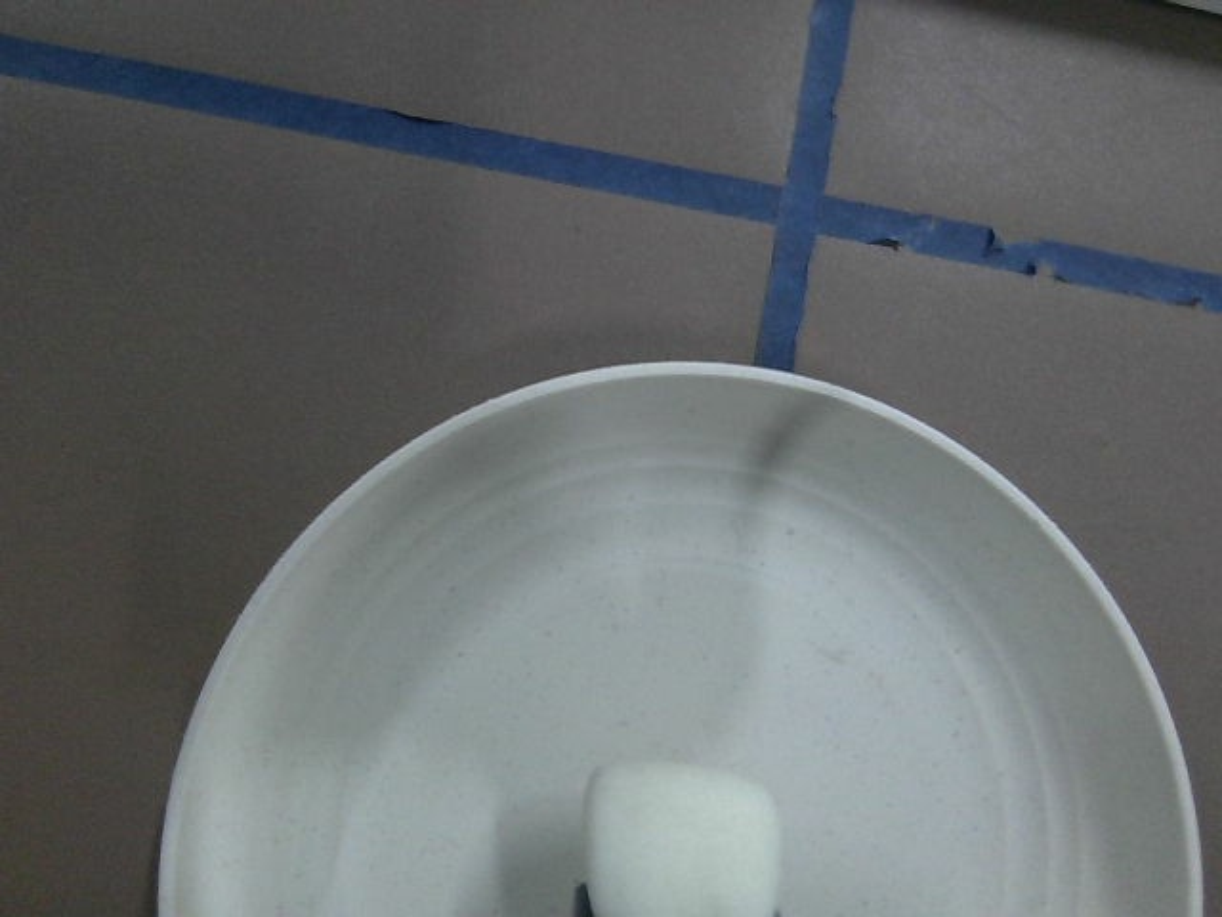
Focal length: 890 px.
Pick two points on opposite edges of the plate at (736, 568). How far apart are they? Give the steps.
Actual span ≈ 17.9 cm
Opposite edges: (230, 639), (1135, 639)
Apparent span = 1135 − 230 = 905 px
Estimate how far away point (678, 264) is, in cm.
21.1
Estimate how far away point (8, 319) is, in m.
0.204
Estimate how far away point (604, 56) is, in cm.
21.7
